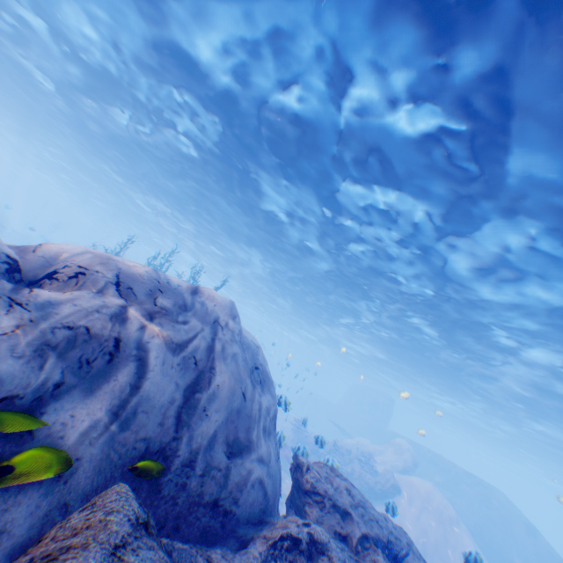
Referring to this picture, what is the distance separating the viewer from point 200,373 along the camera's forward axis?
4480 mm

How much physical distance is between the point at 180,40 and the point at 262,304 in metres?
35.1

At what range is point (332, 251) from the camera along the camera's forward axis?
1705 centimetres

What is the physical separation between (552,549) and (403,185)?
31457 mm

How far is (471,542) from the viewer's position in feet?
55.1

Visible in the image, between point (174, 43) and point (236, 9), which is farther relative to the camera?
point (174, 43)

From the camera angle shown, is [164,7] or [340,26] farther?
[164,7]

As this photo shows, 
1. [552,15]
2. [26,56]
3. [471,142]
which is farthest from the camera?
[26,56]

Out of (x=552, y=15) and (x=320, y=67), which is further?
(x=320, y=67)

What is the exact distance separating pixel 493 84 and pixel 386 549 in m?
9.56

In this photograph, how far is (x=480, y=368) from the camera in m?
20.5

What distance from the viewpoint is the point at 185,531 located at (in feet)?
11.6

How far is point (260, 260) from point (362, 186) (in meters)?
15.4

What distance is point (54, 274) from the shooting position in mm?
4113

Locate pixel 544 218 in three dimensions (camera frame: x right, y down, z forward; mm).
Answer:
(7941, -1896, 8484)

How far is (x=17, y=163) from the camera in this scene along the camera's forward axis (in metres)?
48.8

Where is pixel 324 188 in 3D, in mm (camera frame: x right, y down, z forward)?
(1905, -4144, 12570)

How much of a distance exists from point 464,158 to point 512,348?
1315 centimetres

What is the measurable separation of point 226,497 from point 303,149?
1113cm

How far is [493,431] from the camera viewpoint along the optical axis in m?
35.0

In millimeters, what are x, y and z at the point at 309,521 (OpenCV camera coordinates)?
(414, 3583, 4207)

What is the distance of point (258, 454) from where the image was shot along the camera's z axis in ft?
16.0

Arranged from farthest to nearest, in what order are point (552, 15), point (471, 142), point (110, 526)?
point (471, 142), point (552, 15), point (110, 526)
